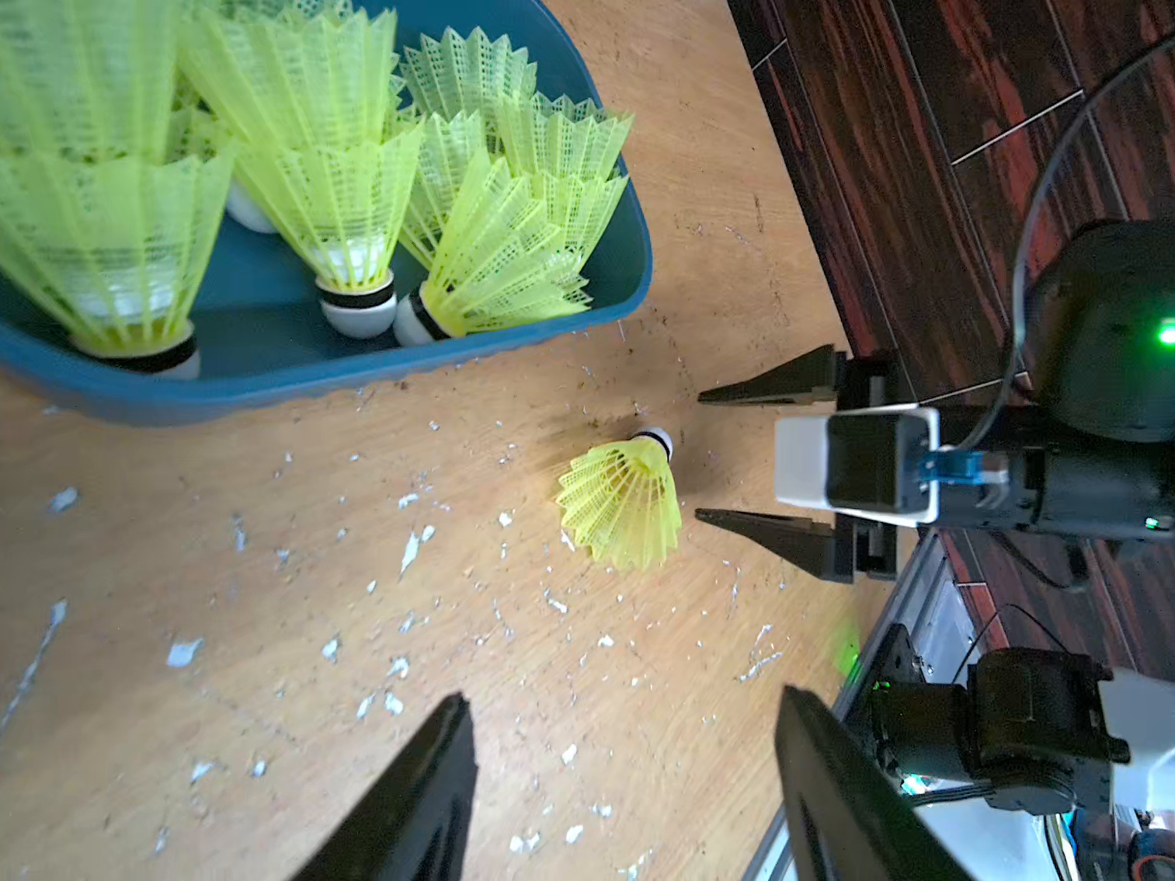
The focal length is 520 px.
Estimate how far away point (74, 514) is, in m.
0.150
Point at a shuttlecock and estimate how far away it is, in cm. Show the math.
Pixel: (618, 500)
Opposite edges: (561, 507), (676, 494)
Size in the image = √((676 − 561)² + (507 − 494)²) = 116 px
Physical size ≈ 6.1 cm
Depth = focal length × physical size ÷ size in the image = 520 × 6.1 ÷ 116 = 27.3 cm
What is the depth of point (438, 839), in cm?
7.2
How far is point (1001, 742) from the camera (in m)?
0.342
